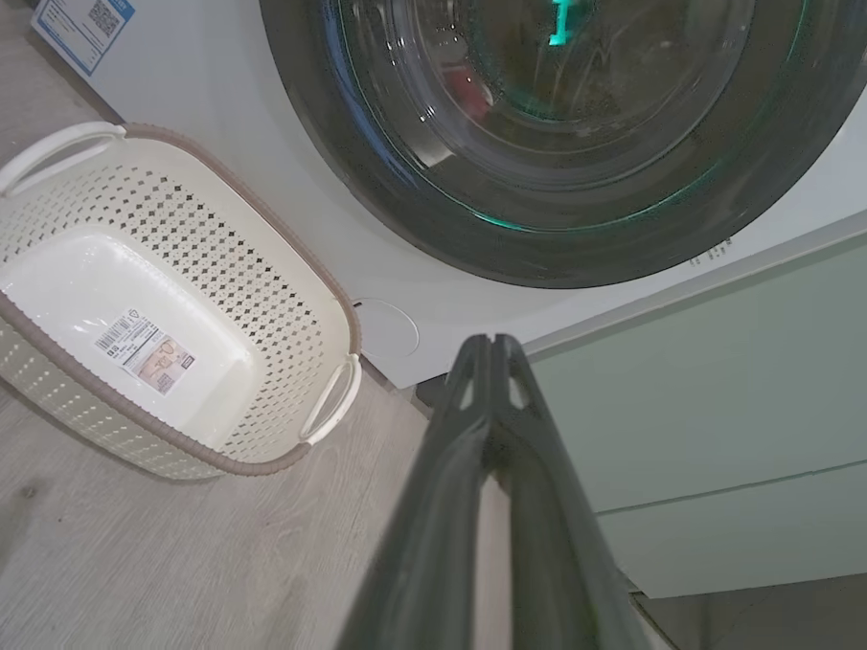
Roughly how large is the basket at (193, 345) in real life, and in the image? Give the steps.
True span: about 30.0 cm
Edge pixels: (1, 169), (308, 450)
Span in pixels = sqrt((308 - 1)^2 + (450 - 169)^2) = 416 px
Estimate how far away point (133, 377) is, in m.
0.44
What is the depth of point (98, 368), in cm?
42.0
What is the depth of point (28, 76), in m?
0.47
